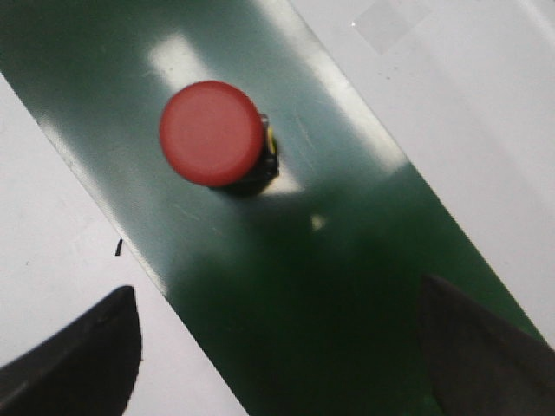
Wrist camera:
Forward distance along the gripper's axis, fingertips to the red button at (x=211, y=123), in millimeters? approximately 26 mm
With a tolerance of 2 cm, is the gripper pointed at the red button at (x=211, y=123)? no
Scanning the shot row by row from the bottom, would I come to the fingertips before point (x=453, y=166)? yes
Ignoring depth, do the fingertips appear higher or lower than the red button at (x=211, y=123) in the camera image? lower
